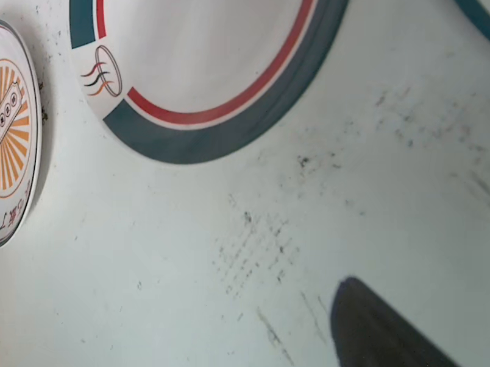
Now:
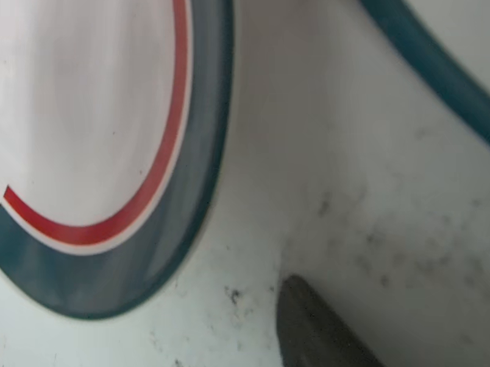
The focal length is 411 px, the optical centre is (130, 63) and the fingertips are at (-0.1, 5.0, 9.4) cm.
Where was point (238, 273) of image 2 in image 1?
[310, 146]
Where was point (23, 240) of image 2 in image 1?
[139, 122]
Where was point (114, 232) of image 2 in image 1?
[221, 114]
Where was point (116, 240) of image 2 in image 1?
[222, 119]
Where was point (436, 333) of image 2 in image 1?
[436, 173]
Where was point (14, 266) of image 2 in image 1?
[129, 137]
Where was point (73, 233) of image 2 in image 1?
[184, 117]
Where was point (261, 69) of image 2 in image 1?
[358, 14]
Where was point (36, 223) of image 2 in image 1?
[152, 112]
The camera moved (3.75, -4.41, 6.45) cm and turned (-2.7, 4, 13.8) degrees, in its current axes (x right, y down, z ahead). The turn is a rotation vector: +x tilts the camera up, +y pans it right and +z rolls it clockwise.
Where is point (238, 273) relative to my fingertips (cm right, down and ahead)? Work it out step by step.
Match in image 1: (310, 146)
Lens distortion: small
Without the rotation = (310, 146) rotated by (2.7, -4, -13.8) degrees = (288, 84)
Parallax in y = 84 - 273 = -189 px
Pixels from centre = 84 - 63 = 21 px
Depth = (focal length * move down - pixels from centre * move ahead) / parallax = (411 * (-4.41) - 21 * 6.45) / (-189) = (-1812.51 - 135.45) / (-189) = -1947.96 / (-189) = 10.3 cm
Right of the camera ≈ 2.7 cm
Down from the camera ≈ 4.9 cm
From the fingertips = (right, down, depth) - fingertips = (2.7, 4.9, 10.3) - (-0.1, 5.0, 9.4) = (2.8, -0.1, 0.9) cm
Between the fingers? maybe
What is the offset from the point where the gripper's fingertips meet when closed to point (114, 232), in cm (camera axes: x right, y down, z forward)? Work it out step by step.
Match in image 1: (221, 114)
Lens distortion: small
Without the rotation = (221, 114) rotated by (2.7, -4, -13.8) degrees = (198, 75)
Parallax in y = 75 - 232 = -157 px
Pixels from centre = 75 - 63 = 12 px
Depth = (focal length * move down - pixels from centre * move ahead) / parallax = (411 * (-4.41) - 12 * 6.45) / (-157) = (-1812.51 - 77.4) / (-157) = -1889.91 / (-157) = 12.0 cm
Right of the camera ≈ -0.5 cm
Down from the camera ≈ 4.6 cm
From the fingertips = (right, down, depth) - fingertips = (-0.5, 4.6, 12.0) - (-0.1, 5.0, 9.4) = (-0.4, -0.4, 2.6) cm
Between the fingers? no
